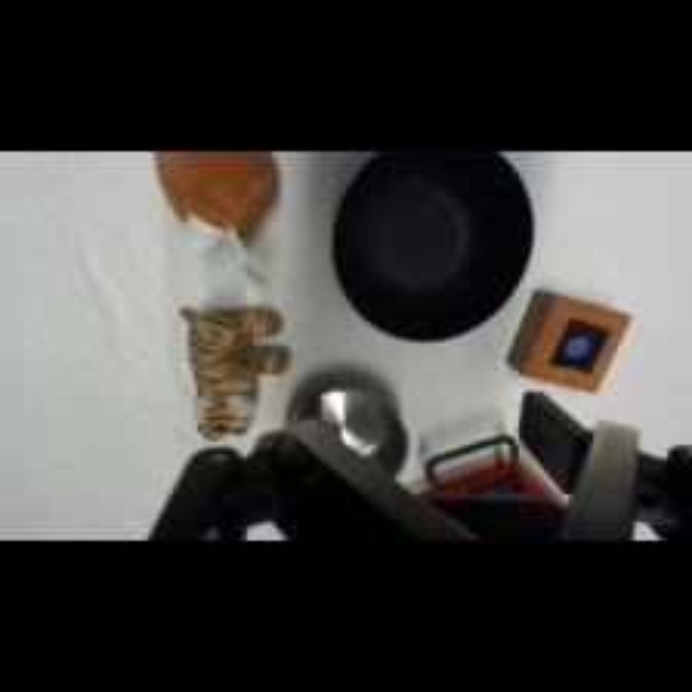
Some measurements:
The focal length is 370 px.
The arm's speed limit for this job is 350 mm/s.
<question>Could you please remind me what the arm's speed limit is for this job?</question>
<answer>The arm's speed limit is 350 mm/s.</answer>
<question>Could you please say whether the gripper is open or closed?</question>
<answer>It appears open.</answer>
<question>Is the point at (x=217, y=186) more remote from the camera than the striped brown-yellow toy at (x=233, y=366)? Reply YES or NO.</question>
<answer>NO</answer>
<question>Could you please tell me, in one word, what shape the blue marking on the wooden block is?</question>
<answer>Circle</answer>
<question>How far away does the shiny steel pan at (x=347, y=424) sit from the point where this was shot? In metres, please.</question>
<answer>Roughly 0.435 metres.</answer>
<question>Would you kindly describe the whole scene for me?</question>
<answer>A robot gripper is positioned over a white surface holding several objects. There is a large black bowl, a shiny metal bowl, a tiger plush toy, a wooden block with a black and blue marking, and an orange-brown object with a white tag. Near the gripper there is also a red item with a black wire-like frame.</answer>
